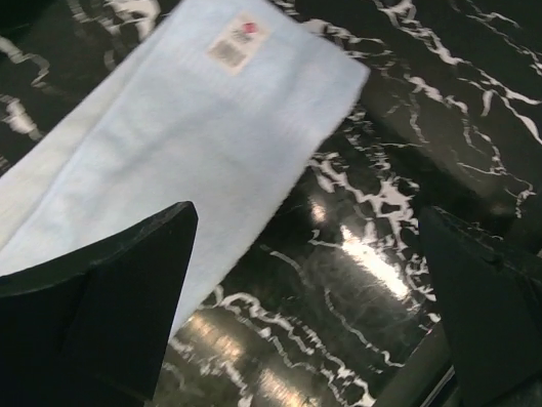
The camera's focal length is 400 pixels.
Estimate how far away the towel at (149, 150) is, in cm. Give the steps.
True size ≈ 17.2 cm
Edges: (88, 97), (252, 241)
Size in pixels = √((252 − 88)² + (241 − 97)²) = 218 px
Depth = focal length × true size / size in pixels = 400 × 17.2 / 218 = 31.6 cm
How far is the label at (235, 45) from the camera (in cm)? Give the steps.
True size ≈ 4.6 cm
Edges: (220, 65), (257, 20)
Size in pixels = √((257 − 220)² + (65 − 20)²) = 58 px
Depth = focal length × true size / size in pixels = 400 × 4.6 / 58 = 31.7 cm
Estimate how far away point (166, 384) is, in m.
0.305
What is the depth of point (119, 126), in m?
0.309
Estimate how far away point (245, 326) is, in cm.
31.1
